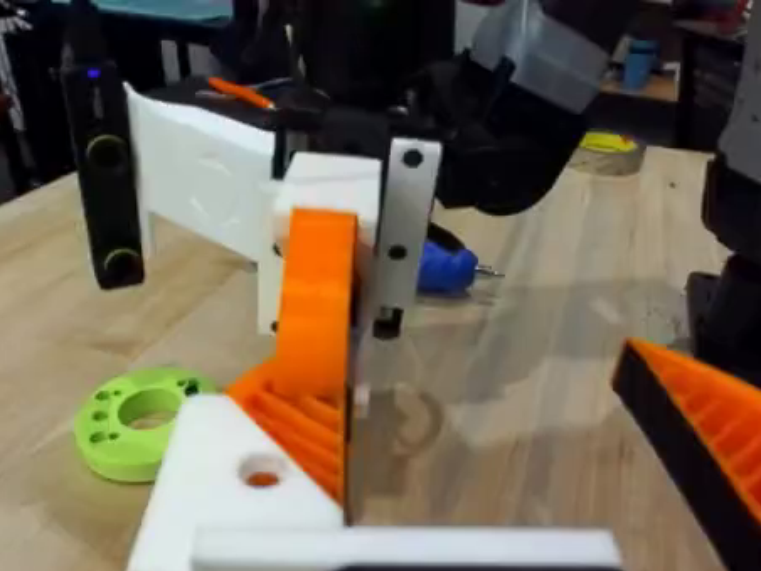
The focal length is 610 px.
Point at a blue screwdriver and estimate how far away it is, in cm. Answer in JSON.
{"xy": [450, 268], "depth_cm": 50.6}
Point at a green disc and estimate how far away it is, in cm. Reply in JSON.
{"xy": [125, 421], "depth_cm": 38.7}
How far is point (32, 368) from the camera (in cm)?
44.3
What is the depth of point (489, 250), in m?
0.604
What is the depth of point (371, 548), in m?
0.103
